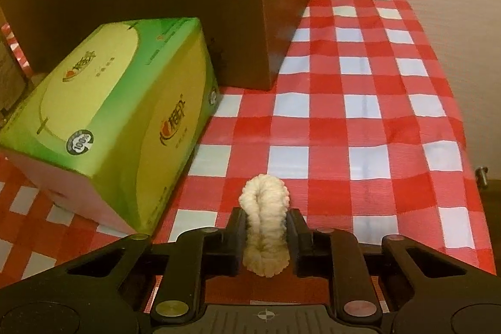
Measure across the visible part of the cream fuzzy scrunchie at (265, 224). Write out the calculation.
True size ≈ 5.0 cm
Edge pixels: (264, 174), (264, 277)
Apparent size = 277 - 174 = 103 px
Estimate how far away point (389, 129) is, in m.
0.227
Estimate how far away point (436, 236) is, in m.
0.164
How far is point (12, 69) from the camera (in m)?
0.262
